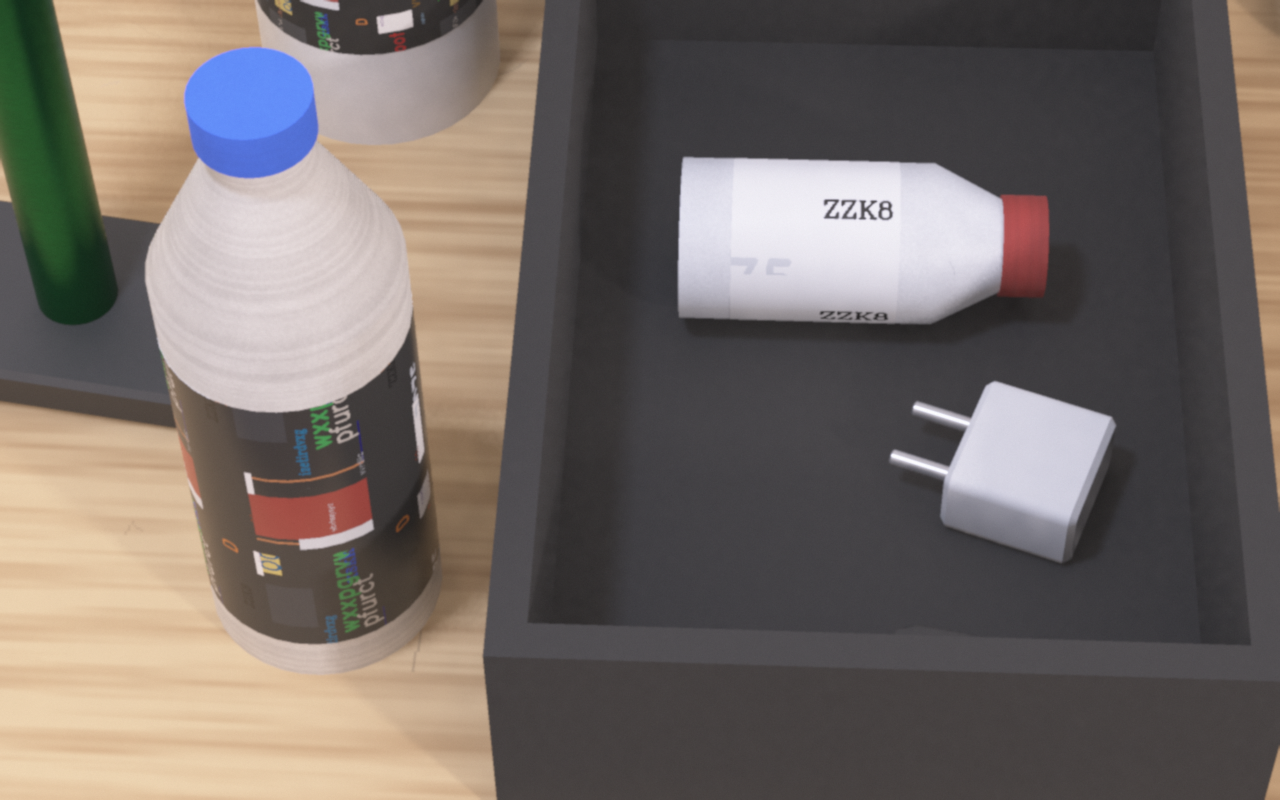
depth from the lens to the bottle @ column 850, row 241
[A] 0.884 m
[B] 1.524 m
[A] 0.884 m

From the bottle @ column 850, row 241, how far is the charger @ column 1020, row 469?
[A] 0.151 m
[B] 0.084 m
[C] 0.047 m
[B] 0.084 m

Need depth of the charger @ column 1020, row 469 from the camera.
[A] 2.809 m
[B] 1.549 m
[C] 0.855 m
[C] 0.855 m

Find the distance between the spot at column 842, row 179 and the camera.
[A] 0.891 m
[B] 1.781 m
[A] 0.891 m

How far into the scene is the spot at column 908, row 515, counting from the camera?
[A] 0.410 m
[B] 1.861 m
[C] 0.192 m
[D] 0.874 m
[D] 0.874 m

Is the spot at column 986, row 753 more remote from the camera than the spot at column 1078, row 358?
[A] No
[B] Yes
[A] No

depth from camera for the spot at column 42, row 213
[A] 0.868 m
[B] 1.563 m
[A] 0.868 m

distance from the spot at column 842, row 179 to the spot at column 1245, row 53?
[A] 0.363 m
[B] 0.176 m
[B] 0.176 m

